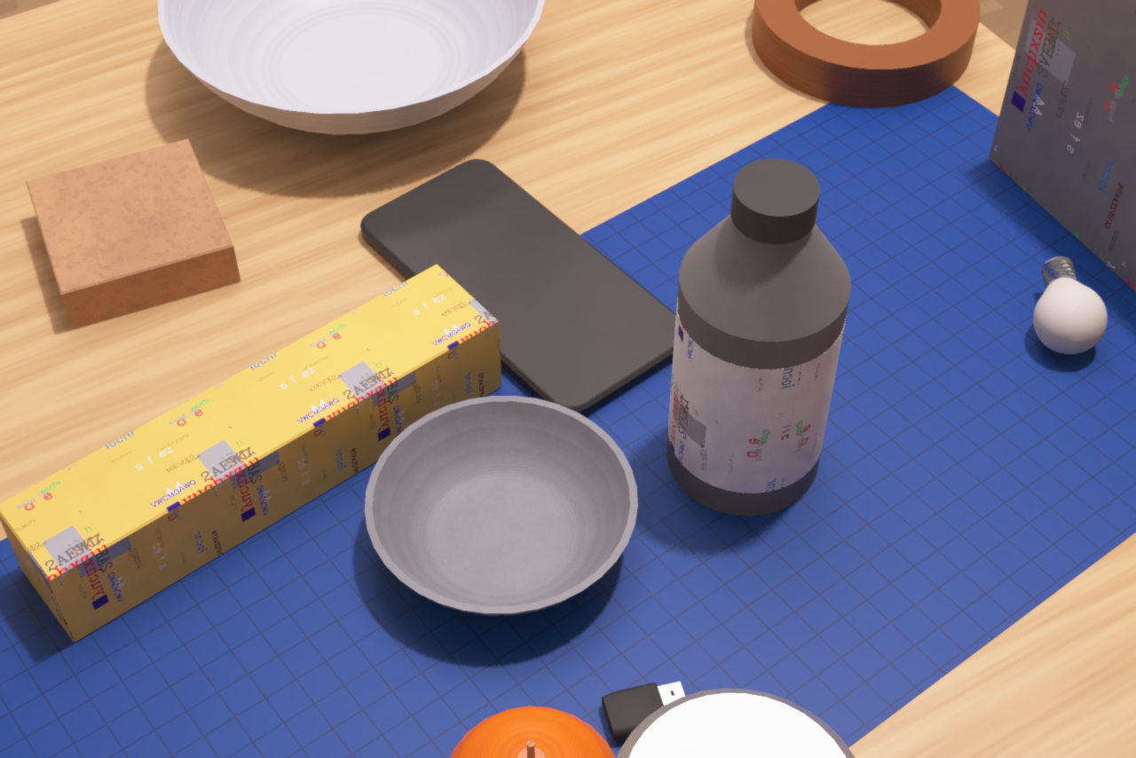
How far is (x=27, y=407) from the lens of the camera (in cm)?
69.4

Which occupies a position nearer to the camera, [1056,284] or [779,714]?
[779,714]

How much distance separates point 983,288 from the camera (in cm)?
74.1

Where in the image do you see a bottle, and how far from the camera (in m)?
[756, 346], 0.581 m

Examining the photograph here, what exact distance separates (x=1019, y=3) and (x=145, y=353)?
1.973m

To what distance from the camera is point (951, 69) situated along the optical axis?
827 mm

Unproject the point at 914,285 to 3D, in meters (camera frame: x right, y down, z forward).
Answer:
(0.157, -0.042, 0.742)

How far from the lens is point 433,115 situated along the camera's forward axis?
781 mm

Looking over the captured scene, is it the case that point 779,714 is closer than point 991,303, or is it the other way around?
point 779,714

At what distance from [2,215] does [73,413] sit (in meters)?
0.136

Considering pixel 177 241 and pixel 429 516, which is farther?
pixel 177 241

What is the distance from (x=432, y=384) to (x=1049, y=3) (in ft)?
1.046

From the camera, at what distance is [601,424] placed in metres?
0.687

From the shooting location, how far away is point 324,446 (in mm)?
644

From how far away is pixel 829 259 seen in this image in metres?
0.585

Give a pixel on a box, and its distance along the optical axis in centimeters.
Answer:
[248, 450], 62.4 centimeters

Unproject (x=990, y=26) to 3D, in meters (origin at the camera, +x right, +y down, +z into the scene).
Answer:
(0.612, -0.512, 2.376)

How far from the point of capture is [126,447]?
62.5 cm

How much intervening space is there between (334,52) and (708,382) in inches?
13.55
